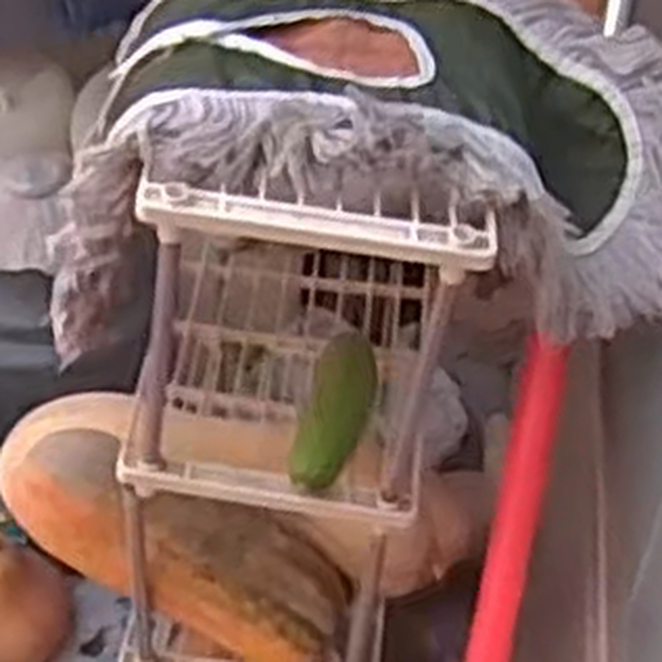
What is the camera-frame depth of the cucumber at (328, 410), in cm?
107.4
